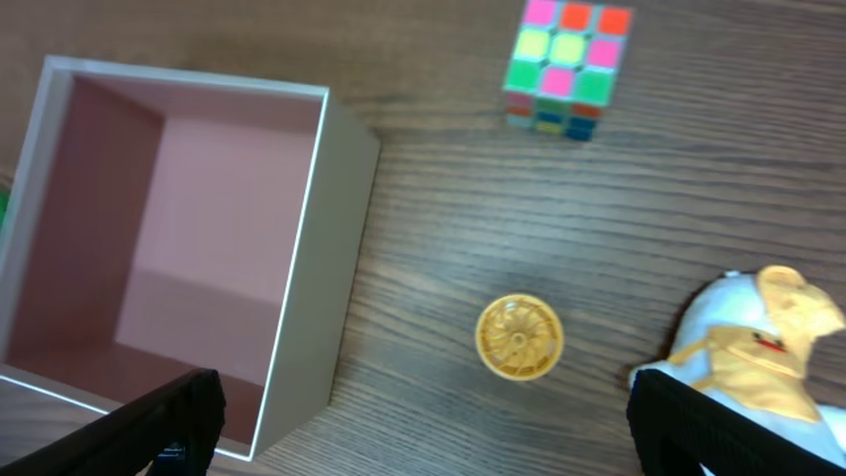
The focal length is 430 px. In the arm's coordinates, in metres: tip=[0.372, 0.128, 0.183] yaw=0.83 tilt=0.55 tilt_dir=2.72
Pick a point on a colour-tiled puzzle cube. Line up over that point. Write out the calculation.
Colour-tiled puzzle cube: pixel (574, 32)
Where the gripper would land: (475, 316)
Offset right in the image ≈ 0.059 m
Offset up in the image ≈ 0.157 m
Image right, in the arm's axes = (cos(yaw), sin(yaw)) = (cos(0.83), sin(0.83)) = (0.675, 0.738)
Image up, in the arm's axes = (-sin(yaw), cos(yaw)) = (-0.738, 0.675)
Move = offset right * image right + offset up * image up = 0.059 * (0.675, 0.738) + 0.157 * (-0.738, 0.675) = (-0.076, 0.150) m
Goal = tip + move = (0.372, 0.128) + (-0.076, 0.150) = (0.296, 0.278) m
Length of the move = sqrt((-0.076)^2 + 0.150^2) = 0.168 m
Lined up before moving (within 0.02 m)? 0.168 >= 0.02, so no
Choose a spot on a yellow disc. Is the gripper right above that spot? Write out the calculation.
Yellow disc: pixel (518, 328)
Where the gripper would land: (475, 316)
Offset right in the image ≈ 0.027 m
Offset up in the image ≈ -0.005 m
Image right, in the arm's axes = (cos(yaw), sin(yaw)) = (cos(0.83), sin(0.83)) = (0.675, 0.738)
Image up, in the arm's axes = (-sin(yaw), cos(yaw)) = (-0.738, 0.675)
Move = offset right * image right + offset up * image up = 0.027 * (0.675, 0.738) + (-0.005) * (-0.738, 0.675) = (0.022, 0.017) m
Goal = tip + move = (0.372, 0.128) + (0.022, 0.017) = (0.394, 0.145) m
Length of the move = sqrt(0.022^2 + 0.017^2) = 0.028 m
Lined up (within 0.02 m)? 0.028 >= 0.02, so no
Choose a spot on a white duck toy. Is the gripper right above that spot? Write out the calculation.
White duck toy: pixel (756, 319)
Where the gripper would land: (475, 316)
Offset right in the image ≈ 0.143 m
Offset up in the image ≈ 0.005 m
Image right, in the arm's axes = (cos(yaw), sin(yaw)) = (cos(0.83), sin(0.83)) = (0.675, 0.738)
Image up, in the arm's axes = (-sin(yaw), cos(yaw)) = (-0.738, 0.675)
Move = offset right * image right + offset up * image up = 0.143 * (0.675, 0.738) + 0.005 * (-0.738, 0.675) = (0.093, 0.109) m
Goal = tip + move = (0.372, 0.128) + (0.093, 0.109) = (0.465, 0.237) m
Length of the move = sqrt(0.093^2 + 0.109^2) = 0.143 m
Lined up (within 0.02 m)? 0.143 >= 0.02, so no
